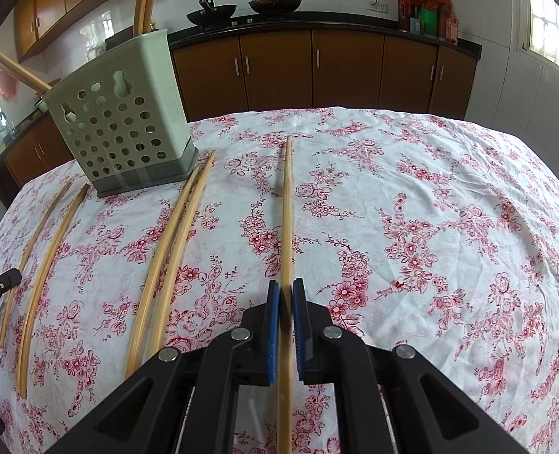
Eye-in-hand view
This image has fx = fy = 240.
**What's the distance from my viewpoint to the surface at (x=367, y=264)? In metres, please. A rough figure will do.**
0.14 metres

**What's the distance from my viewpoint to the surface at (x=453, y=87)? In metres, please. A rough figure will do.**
1.06 metres

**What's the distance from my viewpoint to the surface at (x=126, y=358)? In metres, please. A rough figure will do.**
0.11 metres

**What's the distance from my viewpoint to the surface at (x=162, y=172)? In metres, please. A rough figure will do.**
0.21 metres

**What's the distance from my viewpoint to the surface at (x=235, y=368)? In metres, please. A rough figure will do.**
0.07 metres

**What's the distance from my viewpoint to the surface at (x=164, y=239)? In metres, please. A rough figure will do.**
0.16 metres

